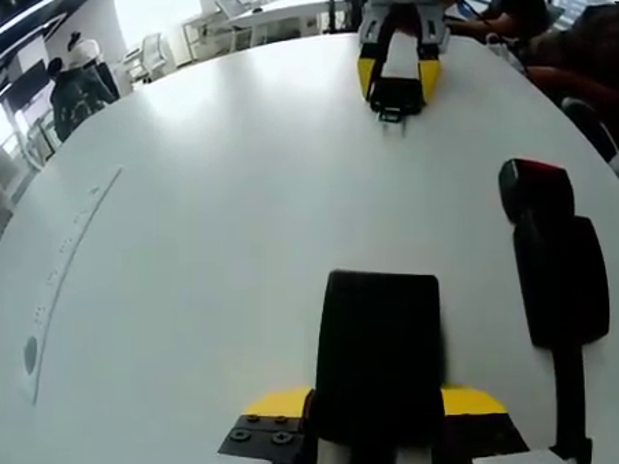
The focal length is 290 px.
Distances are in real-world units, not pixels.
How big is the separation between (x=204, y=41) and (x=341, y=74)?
4.40 meters

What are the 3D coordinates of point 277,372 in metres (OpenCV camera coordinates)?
(-0.019, 0.069, 0.133)

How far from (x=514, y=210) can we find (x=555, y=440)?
0.14 metres

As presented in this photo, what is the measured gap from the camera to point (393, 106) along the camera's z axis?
0.25 m

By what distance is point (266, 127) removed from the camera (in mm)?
284

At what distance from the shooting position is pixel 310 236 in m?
0.18

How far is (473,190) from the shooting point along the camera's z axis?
7.06 inches

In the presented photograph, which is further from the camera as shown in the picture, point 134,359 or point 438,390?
point 134,359

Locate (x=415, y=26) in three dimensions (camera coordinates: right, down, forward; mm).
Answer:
(114, -258, 276)

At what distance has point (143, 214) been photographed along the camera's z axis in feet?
0.79

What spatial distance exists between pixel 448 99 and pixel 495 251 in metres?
0.21

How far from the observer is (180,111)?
1.289 ft

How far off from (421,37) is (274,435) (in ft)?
1.13

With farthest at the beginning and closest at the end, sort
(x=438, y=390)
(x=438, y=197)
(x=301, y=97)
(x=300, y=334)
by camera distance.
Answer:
(x=301, y=97), (x=438, y=197), (x=300, y=334), (x=438, y=390)

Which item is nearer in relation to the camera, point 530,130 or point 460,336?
point 460,336

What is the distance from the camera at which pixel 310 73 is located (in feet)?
1.23

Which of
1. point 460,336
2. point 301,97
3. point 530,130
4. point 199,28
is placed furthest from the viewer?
point 199,28

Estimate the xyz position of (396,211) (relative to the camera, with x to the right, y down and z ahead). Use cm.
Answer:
(5.6, -1.4, 18.1)

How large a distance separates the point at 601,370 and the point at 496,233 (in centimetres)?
11.2

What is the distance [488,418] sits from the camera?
0.203 ft

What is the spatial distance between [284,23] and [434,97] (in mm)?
2457

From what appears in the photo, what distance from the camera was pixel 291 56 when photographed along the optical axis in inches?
17.97
